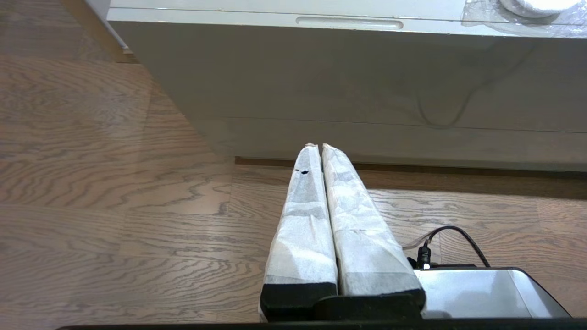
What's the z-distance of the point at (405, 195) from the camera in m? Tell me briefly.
Close to 0.901 metres.
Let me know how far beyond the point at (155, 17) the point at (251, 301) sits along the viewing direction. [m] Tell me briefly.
Something like 0.463 metres.
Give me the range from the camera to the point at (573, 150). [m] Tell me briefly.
Maybe 0.676 metres.
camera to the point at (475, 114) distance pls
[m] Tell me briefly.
Close to 0.524 metres.
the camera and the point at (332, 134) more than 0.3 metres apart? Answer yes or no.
Yes.
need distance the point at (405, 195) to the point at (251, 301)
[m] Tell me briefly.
They're about 0.536 metres apart.
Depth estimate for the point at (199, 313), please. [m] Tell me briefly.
It's about 0.808 metres away.
